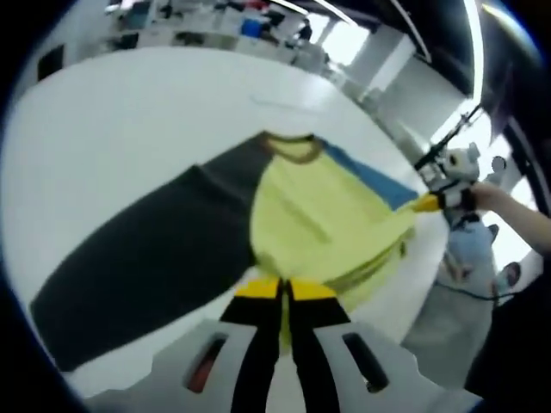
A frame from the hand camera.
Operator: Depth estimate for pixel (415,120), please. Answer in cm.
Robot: I'd say 315 centimetres.
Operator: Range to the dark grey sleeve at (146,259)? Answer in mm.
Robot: Depth: 131 millimetres.
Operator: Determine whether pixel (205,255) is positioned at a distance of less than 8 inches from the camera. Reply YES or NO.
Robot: YES
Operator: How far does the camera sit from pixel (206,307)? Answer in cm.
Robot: Close to 13 centimetres.
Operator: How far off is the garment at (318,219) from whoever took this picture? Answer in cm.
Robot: Roughly 25 centimetres.
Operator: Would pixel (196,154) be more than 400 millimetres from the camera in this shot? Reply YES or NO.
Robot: NO
